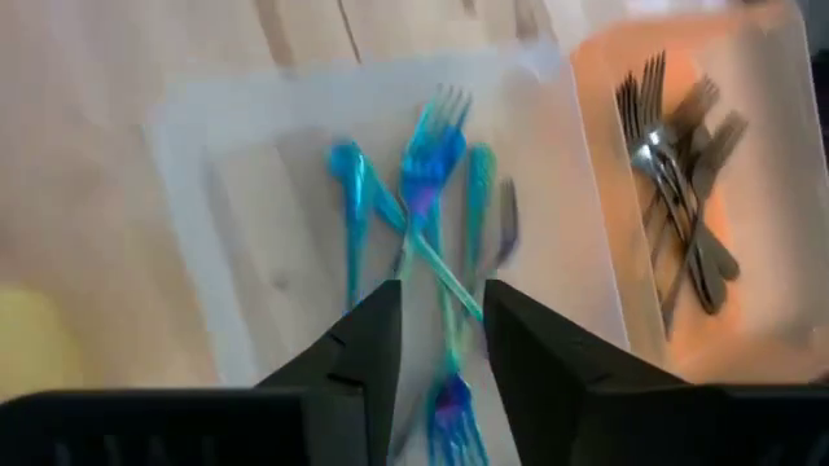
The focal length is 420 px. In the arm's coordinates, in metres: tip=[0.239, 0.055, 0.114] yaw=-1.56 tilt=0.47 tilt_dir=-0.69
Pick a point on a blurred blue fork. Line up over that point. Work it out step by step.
Blurred blue fork: at (448, 387)
Going straight down, the gripper lands at: (358, 263)
Gap right in the picture ≈ 0.051 m
Gap up in the picture ≈ -0.072 m
Picture right, in the arm's axes = (cos(yaw), sin(yaw)) = (cos(-1.56), sin(-1.56)) = (0.011, -1.000)
Picture up, in the arm's axes = (-sin(yaw), cos(yaw)) = (1.000, 0.011)
Move = gap right * picture right + gap up * picture up = 0.051 * (0.011, -1.000) + (-0.072) * (1.000, 0.011) = (-0.071, -0.052) m
Target = tip + move = (0.239, 0.055) + (-0.071, -0.052) = (0.168, 0.003) m
Distance to move = sqrt((-0.071)^2 + (-0.052)^2) = 0.088 m
Lined up to begin with (within 0.02 m)? 0.088 >= 0.02, so no
